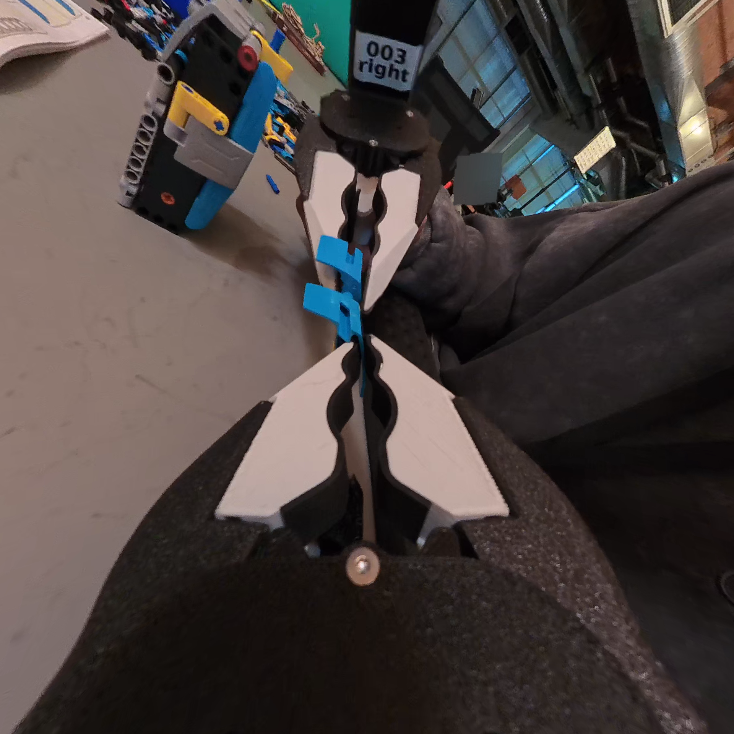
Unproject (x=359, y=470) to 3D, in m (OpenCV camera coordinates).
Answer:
(-0.005, 0.067, 0.200)

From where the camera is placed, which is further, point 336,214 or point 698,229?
point 698,229

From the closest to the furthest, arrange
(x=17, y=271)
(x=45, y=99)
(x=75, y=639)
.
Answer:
(x=75, y=639) → (x=17, y=271) → (x=45, y=99)

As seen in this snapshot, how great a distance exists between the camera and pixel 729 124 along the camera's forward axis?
11.110 feet

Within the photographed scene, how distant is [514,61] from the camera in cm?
492.8

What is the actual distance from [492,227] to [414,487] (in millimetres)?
388

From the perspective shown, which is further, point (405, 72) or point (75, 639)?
point (405, 72)

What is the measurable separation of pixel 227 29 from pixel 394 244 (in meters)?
0.12

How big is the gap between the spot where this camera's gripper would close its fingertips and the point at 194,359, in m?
0.09

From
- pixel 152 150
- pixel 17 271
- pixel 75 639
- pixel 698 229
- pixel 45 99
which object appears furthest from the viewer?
pixel 698 229

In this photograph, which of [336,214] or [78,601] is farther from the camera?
[336,214]

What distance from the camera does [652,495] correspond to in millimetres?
207

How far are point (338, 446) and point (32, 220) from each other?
184mm

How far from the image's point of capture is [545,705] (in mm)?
38

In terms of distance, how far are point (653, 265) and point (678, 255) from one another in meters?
0.02

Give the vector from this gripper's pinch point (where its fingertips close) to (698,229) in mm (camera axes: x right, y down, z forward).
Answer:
(265, -95, 93)

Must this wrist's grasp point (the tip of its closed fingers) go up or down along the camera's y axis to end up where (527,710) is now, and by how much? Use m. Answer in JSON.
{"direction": "down", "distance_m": 0.057}

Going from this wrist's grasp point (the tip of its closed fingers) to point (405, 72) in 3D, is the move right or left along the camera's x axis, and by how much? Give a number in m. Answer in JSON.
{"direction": "right", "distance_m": 0.024}

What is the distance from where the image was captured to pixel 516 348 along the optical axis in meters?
0.32

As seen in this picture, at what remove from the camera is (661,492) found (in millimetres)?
204

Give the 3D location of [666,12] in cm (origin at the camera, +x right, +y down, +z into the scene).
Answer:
(241.9, -286.4, 249.0)

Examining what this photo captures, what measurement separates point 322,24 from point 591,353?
4.812ft

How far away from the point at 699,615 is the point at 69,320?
13.79 inches

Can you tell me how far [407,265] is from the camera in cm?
33.3

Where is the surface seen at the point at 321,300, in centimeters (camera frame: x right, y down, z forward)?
(-1.8, -2.7, 12.3)

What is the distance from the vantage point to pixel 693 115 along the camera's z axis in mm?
3181

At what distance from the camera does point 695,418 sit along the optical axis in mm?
204
